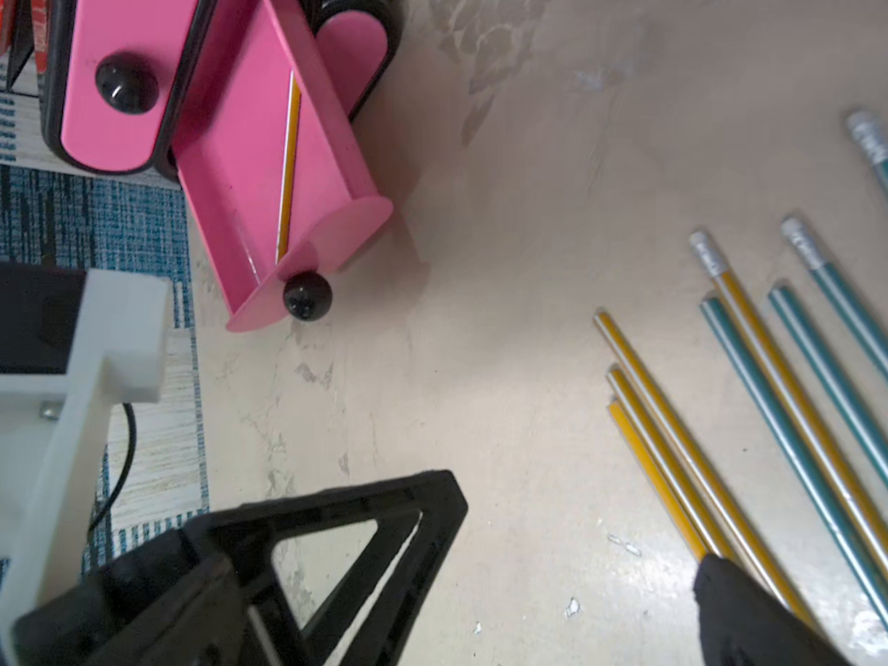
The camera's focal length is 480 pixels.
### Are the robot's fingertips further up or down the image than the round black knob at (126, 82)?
The robot's fingertips are further down in the image.

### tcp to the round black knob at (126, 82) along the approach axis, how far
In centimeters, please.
The approach-axis offset between the TCP and the round black knob at (126, 82) is 23.9 centimeters.

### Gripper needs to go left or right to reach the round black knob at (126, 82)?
To bring the tool in line with the round black knob at (126, 82), nudge it left.

